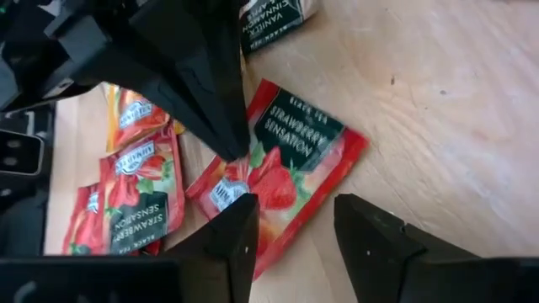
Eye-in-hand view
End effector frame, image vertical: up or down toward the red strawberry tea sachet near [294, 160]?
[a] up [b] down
[a] up
